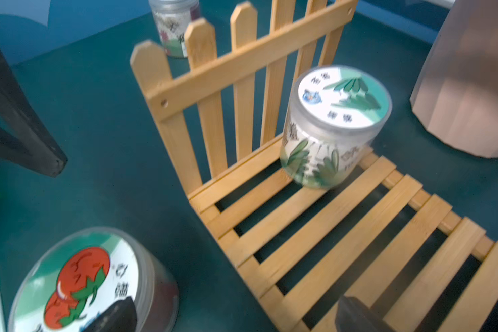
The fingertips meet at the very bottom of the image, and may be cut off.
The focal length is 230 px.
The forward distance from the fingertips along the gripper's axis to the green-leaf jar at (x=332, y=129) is 12.5 cm.
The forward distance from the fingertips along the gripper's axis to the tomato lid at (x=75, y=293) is 3.4 cm.
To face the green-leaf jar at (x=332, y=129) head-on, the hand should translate 8.1 cm to the right and 4.3 cm up.
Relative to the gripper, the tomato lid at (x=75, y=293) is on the left.
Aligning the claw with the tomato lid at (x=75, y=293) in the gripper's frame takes 9.9 cm to the left and 3.0 cm down.
